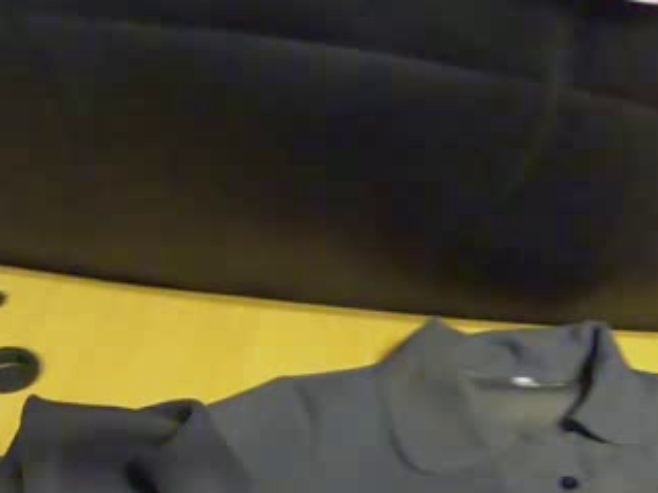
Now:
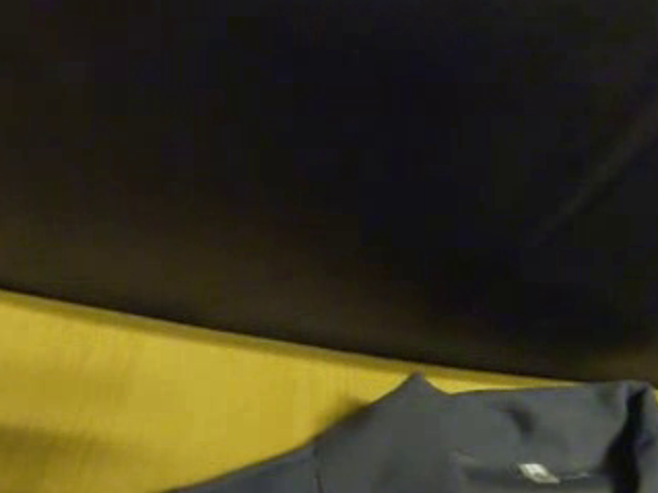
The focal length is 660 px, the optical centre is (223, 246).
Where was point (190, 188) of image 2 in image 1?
[288, 214]
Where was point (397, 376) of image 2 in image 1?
[420, 323]
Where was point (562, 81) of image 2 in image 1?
[477, 140]
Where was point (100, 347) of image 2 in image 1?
[234, 319]
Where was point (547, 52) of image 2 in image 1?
[465, 127]
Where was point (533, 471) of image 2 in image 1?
[522, 381]
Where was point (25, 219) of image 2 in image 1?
[190, 239]
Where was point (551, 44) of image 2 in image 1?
[467, 123]
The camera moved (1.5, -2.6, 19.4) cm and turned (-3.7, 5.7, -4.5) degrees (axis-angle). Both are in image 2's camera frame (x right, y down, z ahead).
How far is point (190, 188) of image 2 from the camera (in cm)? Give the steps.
Match in image 1: (288, 214)
Lens distortion: too large to triangulate
Depth ≈ 24.1 cm
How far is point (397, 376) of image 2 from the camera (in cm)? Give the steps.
Match in image 1: (420, 323)
Lens distortion: too large to triangulate
Depth ≈ 32.0 cm
